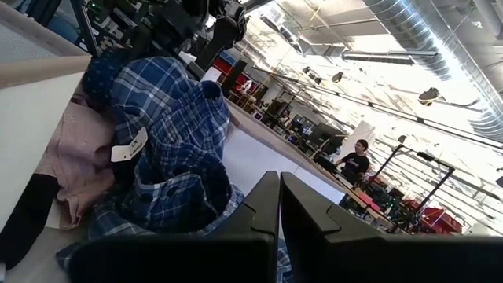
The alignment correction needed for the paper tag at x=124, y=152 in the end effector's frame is 12.8 centimeters to the left and 3.6 centimeters down.
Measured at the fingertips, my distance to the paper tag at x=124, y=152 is 17.7 centimeters.
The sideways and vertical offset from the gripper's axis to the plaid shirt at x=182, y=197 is 7.4 centimeters to the left and 7.3 centimeters down.
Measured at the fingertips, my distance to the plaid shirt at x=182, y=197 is 14.4 centimeters.
